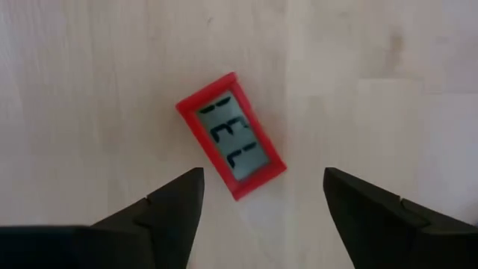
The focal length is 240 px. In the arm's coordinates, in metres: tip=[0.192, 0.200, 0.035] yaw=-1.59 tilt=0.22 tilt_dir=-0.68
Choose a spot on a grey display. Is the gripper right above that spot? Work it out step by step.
Grey display: at (231, 136)
Going straight down, the gripper lands at: (251, 158)
Error right in the picture ≈ -0.011 m
Error up in the picture ≈ 0.014 m
Picture right, in the arm's axes = (cos(yaw), sin(yaw)) = (cos(-1.59), sin(-1.59)) = (-0.019, -1.000)
Picture up, in the arm's axes = (-sin(yaw), cos(yaw)) = (1.000, -0.019)
Move = error right * picture right + error up * picture up = -0.011 * (-0.019, -1.000) + 0.014 * (1.000, -0.019) = (0.014, 0.011) m
New position = tip + move = (0.192, 0.200) + (0.014, 0.011) = (0.206, 0.211) m
Distance to move = sqrt(0.014^2 + 0.011^2) = 0.018 m
Lined up (within 0.02 m)? 0.018 < 0.02, so yes
